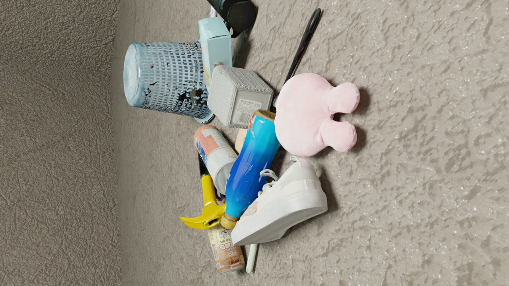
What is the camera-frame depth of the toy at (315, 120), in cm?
50.6
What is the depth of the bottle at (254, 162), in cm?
63.0
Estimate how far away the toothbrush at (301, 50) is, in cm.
58.5
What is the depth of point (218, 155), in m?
0.74
